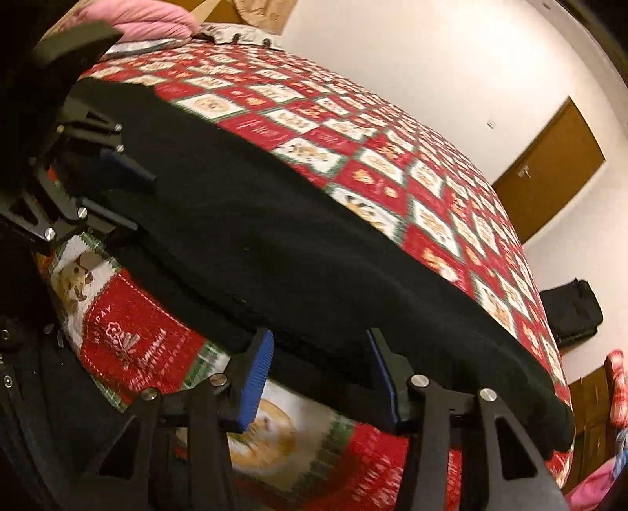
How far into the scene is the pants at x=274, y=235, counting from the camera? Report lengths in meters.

Roughly 0.155 m.

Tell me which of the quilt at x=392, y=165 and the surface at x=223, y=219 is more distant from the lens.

The quilt at x=392, y=165, it's more distant.

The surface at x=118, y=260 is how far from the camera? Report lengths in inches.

The surface at x=118, y=260 sits about 5.1 in away.

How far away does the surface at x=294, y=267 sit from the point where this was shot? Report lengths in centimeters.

I'd say 14.7 cm.

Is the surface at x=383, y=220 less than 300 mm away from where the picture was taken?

yes

